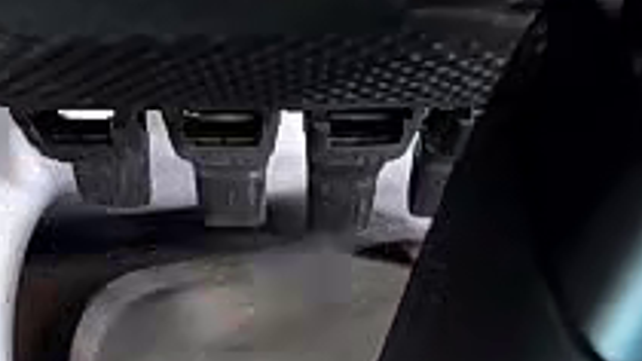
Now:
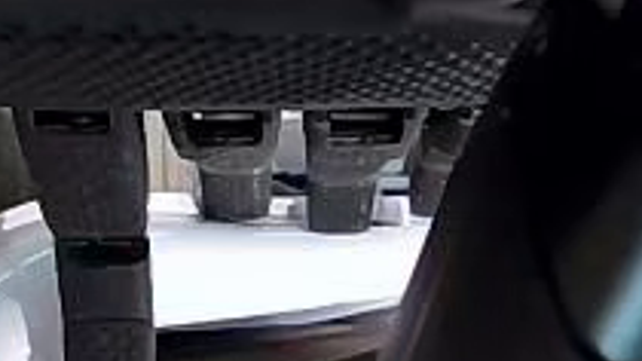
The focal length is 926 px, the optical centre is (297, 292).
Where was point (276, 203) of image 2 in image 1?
hidden
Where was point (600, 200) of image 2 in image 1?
on the gripper
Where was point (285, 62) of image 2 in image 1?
on the gripper
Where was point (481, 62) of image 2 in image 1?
on the gripper
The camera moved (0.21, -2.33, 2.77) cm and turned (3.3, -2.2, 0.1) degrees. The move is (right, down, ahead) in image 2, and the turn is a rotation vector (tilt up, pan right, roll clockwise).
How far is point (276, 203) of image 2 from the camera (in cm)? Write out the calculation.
Match in image 1: hidden, so can't triangulate
Estimated depth ≈ 22.6 cm
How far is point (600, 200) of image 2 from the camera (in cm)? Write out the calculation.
Match in image 1: it moves with the camera, so can't triangulate
Estimated depth ≈ 6.1 cm
